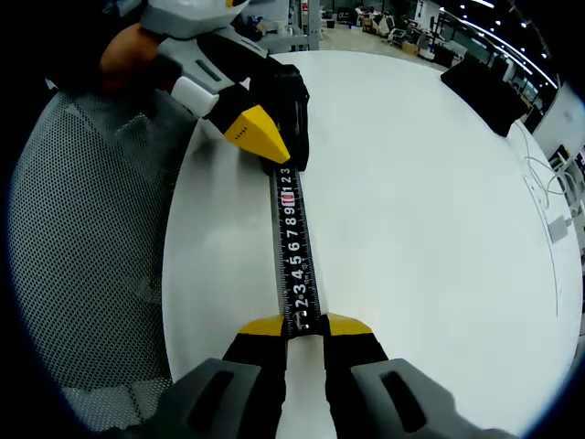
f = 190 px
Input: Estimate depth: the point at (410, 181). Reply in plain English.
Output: 16.7 cm from the camera.
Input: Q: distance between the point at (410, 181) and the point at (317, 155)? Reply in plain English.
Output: I'd say 9.7 cm.
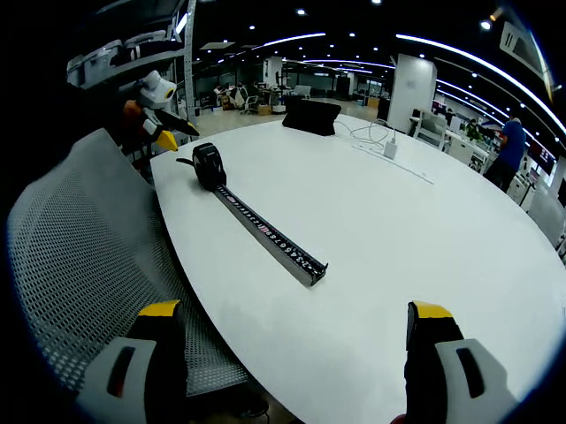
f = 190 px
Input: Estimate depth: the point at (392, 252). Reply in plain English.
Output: 24.4 cm from the camera.
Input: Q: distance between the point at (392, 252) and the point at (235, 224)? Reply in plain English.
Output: I'd say 23.8 cm.
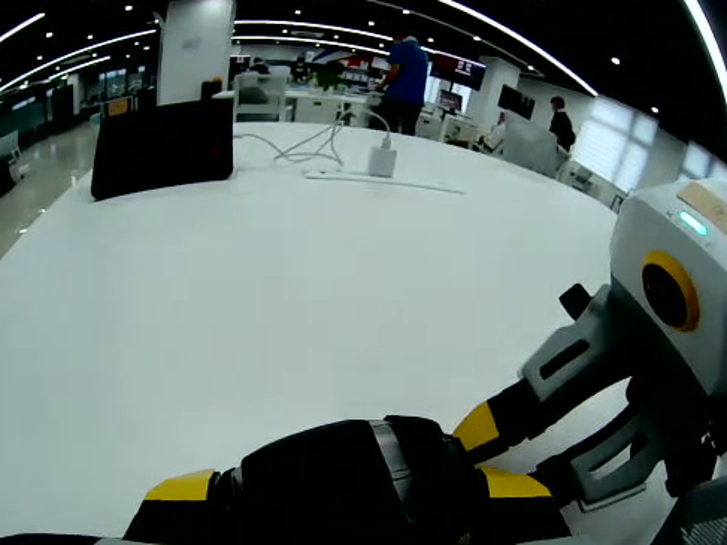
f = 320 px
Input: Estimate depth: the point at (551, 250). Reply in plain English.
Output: 46.4 cm from the camera.
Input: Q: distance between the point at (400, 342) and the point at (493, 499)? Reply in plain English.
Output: I'd say 15.3 cm.
